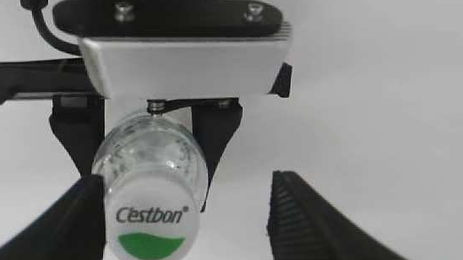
> Which direction along the image's vertical axis must the gripper shift to point at the cap located at [151, 230]? Format: JSON
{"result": "down"}
> Relative to the gripper, is the cap located at [151, 230] on the left? Format: JSON
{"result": true}
> Quick one: depth of the cap located at [151, 230] in centimetres? Format: JSON
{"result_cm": 13.6}
